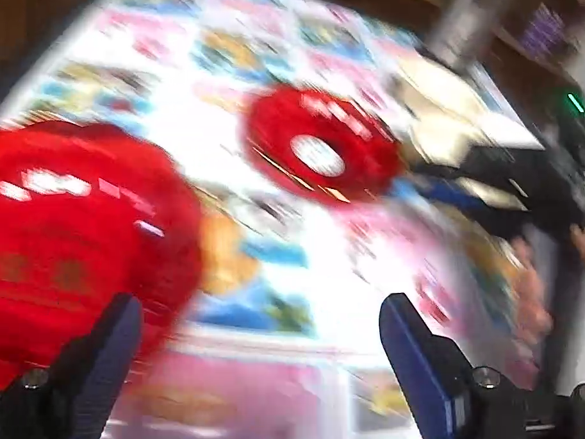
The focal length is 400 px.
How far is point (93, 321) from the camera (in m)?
0.21
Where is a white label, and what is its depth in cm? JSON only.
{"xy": [313, 150], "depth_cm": 38.9}
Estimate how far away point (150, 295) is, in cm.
23.8
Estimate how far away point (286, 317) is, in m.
0.26
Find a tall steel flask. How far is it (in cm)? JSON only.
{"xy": [462, 32], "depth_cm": 61.9}
